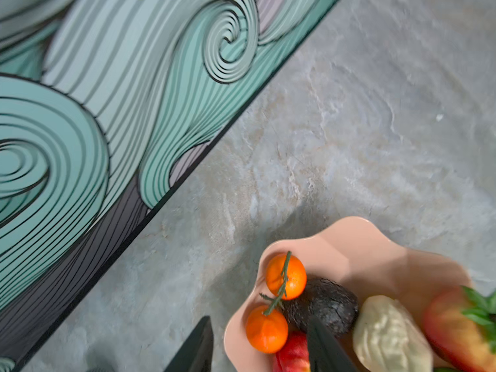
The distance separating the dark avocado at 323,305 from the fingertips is 15.1 centimetres.
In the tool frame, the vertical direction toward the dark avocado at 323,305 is down.
